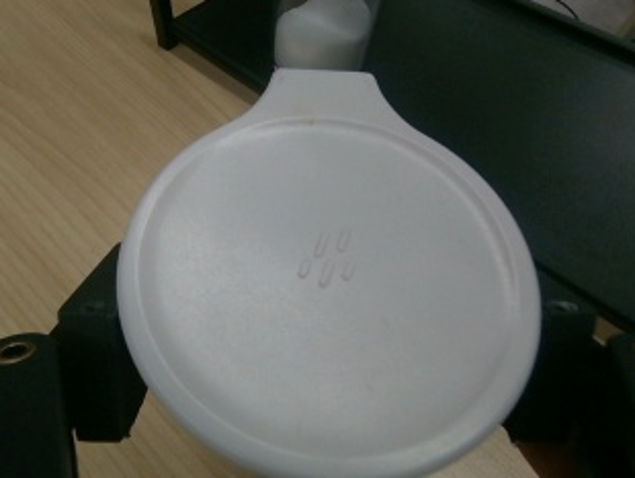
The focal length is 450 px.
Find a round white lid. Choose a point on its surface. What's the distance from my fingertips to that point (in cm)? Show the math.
Where the fingertips would meet: at (300, 265), depth ≈ 11.2 cm
Round white lid: at (330, 308), depth ≈ 6.9 cm
Forward = object depth - fingertip depth = 6.9 - 11.2 = -4.3 cm
Right of the fingertips ≈ 0.1 cm
Down from the fingertips ≈ 0.4 cm
Distance = sqrt(forward^2 + right^2 + down^2) = sqrt((-4.3)^2 + 0.1^2 + 0.4^2) = 4.3 cm
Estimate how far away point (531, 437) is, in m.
0.074
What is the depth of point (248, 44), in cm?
29.0
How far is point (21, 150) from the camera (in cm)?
25.2
